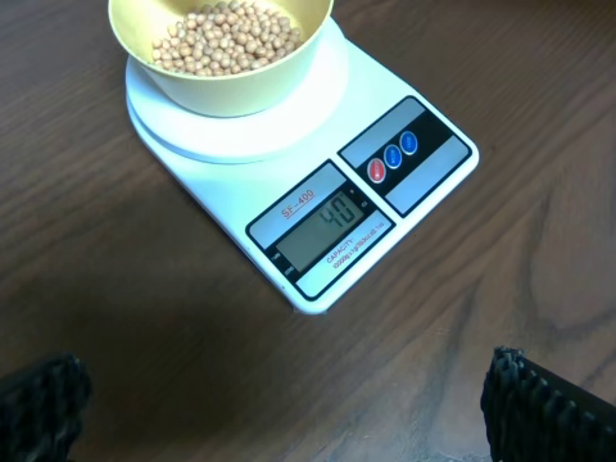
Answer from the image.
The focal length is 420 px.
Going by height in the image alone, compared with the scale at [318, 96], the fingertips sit lower.
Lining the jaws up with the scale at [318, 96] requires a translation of 18 mm to the right and 35 mm up.
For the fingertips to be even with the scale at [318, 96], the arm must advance 187 mm.
